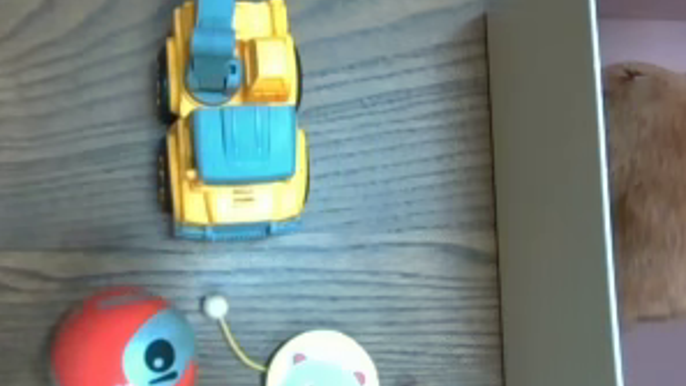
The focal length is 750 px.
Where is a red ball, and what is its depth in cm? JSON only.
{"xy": [125, 338], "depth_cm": 28.0}
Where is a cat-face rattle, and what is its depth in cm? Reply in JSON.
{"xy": [319, 373], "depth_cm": 33.1}
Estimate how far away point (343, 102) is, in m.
0.362
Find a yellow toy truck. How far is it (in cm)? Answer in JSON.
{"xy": [227, 86], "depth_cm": 28.7}
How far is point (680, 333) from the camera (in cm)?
35.8
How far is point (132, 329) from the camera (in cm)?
28.2
